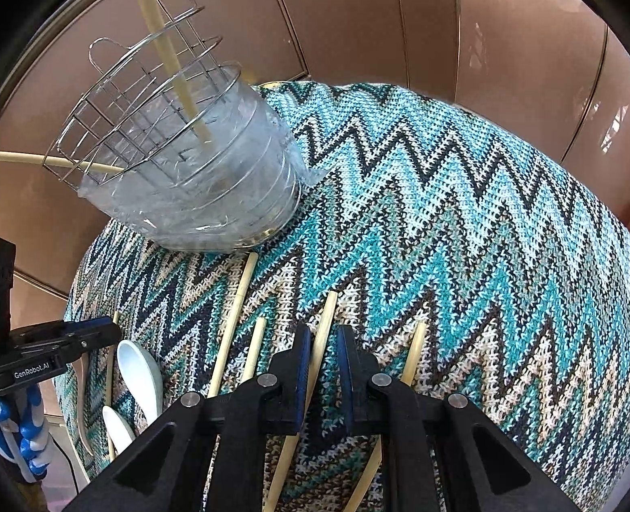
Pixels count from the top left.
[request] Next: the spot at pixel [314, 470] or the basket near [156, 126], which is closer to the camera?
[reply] spot at pixel [314, 470]
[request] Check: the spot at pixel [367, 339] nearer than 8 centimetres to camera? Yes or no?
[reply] No
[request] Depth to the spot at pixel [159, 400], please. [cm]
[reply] 16.9
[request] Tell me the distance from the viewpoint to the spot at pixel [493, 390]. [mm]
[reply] 121
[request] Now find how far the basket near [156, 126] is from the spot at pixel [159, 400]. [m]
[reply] 0.291
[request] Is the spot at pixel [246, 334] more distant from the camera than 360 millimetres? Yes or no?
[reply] No
